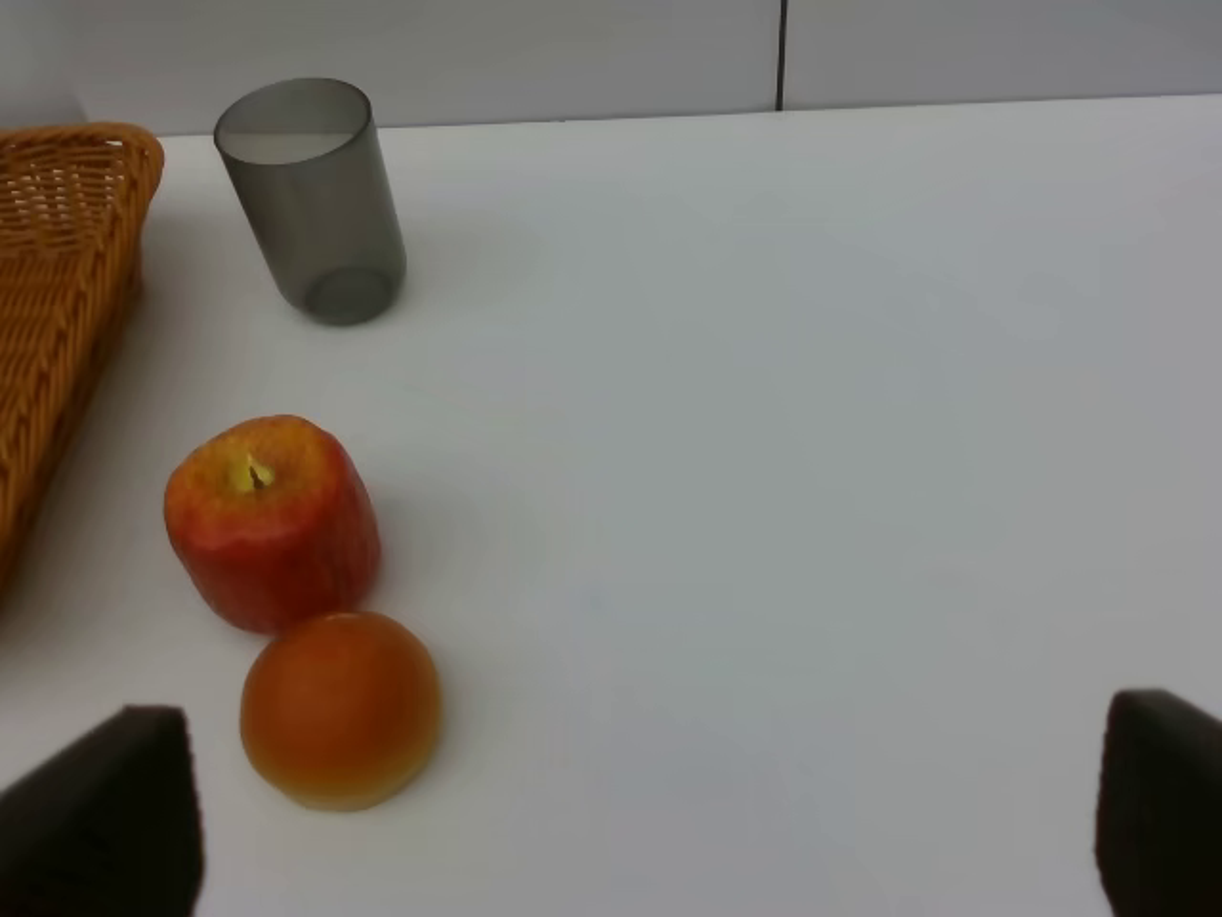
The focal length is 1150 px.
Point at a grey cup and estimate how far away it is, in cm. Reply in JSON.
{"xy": [310, 197], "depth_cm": 49.2}
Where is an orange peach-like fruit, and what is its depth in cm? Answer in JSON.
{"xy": [340, 709], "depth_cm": 36.7}
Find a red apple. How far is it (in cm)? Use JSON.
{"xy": [273, 522], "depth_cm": 39.6}
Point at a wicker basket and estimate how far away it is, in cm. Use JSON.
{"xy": [58, 325], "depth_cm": 46.7}
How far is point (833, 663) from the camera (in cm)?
41.0
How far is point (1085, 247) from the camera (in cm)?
55.0
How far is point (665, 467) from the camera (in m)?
0.478
